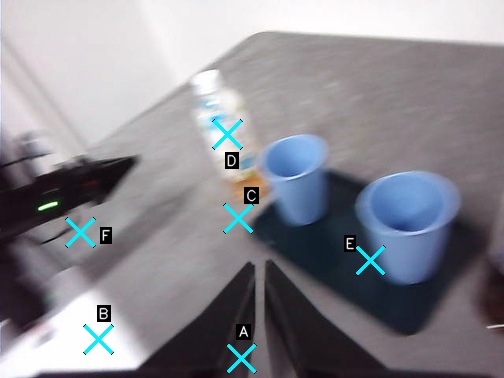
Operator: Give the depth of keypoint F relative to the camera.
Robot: Close to 64 centimeters.
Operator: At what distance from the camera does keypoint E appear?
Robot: It's roughly 43 centimeters from the lens.
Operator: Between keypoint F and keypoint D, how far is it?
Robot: roughly 36 centimeters
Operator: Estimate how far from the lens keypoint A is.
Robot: 9 centimeters, roughly.
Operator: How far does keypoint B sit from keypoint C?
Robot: roughly 25 centimeters
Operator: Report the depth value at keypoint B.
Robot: 47 centimeters.
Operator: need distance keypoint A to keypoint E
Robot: I get 37 centimeters.
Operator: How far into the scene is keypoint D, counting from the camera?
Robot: Roughly 47 centimeters.
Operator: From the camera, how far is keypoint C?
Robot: 55 centimeters or so.
